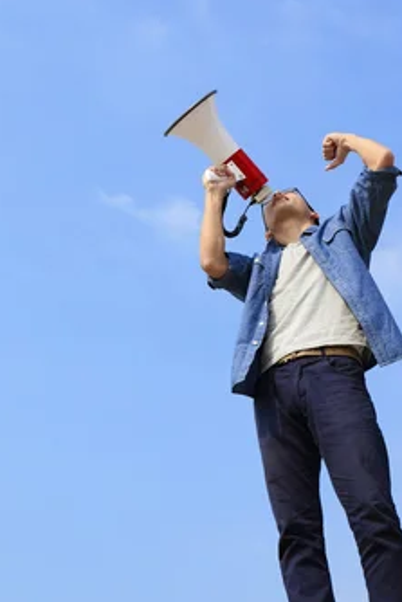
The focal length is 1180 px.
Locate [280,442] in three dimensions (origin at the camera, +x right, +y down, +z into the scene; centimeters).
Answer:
(32, 57, 475)

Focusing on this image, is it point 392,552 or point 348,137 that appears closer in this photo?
point 392,552

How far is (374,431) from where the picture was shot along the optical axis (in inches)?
177

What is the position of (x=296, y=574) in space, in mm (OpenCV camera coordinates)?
(365, 1042, 4526)

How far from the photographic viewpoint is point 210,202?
5.13 m

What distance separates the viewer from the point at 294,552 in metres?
4.58

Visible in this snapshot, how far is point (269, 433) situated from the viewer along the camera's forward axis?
4.79 metres

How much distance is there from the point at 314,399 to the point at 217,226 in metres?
0.96

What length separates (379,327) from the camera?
4717 millimetres

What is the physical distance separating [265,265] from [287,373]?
0.60 meters

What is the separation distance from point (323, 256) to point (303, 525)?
1.12 meters

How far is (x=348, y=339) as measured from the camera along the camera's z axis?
4711mm

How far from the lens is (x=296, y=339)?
4.76 metres

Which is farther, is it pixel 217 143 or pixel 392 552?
pixel 217 143

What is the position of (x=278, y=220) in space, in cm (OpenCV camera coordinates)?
(35, -36, 531)

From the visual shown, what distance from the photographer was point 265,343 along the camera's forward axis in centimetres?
488

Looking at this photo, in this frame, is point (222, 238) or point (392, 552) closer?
point (392, 552)

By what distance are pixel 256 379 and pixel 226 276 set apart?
54cm

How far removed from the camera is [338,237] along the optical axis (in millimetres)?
5029

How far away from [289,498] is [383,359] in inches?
26.0

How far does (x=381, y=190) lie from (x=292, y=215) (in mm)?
506
